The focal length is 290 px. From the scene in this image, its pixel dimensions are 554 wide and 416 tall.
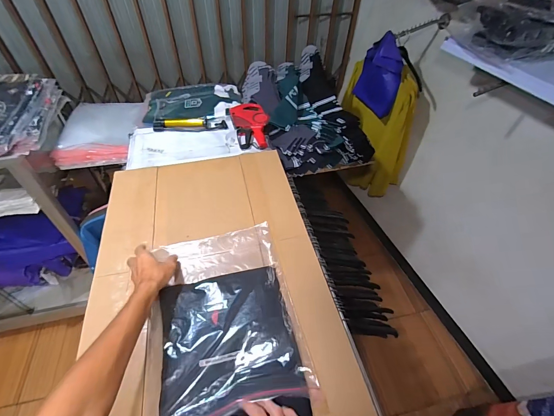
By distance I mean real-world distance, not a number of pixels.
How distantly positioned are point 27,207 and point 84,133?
0.379 m

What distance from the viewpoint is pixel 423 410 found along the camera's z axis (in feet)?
4.446

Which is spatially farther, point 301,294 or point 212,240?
point 212,240

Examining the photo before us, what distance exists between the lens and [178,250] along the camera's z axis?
696 mm

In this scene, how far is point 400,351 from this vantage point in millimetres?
1509

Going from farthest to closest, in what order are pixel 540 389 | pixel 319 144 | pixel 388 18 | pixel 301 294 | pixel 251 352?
pixel 388 18
pixel 540 389
pixel 319 144
pixel 301 294
pixel 251 352

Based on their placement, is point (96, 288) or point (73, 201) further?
point (73, 201)

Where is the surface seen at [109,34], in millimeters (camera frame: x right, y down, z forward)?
(-1004, -1039, 1708)

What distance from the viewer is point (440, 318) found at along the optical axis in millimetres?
1568

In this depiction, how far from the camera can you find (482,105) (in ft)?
4.032

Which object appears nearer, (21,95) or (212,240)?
(212,240)

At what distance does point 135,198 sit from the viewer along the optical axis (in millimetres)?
806

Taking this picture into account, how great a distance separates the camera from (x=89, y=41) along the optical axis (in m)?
1.713

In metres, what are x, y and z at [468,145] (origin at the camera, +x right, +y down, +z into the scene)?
(0.887, -0.290, 1.348)

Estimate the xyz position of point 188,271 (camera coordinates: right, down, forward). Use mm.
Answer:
(-200, 142, 660)

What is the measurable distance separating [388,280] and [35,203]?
1.723m

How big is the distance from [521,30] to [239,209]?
3.134 ft

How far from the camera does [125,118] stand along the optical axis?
51.49 inches

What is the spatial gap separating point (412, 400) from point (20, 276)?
1.817 m

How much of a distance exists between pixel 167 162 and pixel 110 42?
1.364 meters

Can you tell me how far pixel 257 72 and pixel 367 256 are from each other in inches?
50.01

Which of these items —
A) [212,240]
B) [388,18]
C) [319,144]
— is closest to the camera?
[212,240]

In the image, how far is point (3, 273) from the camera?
1.196 meters
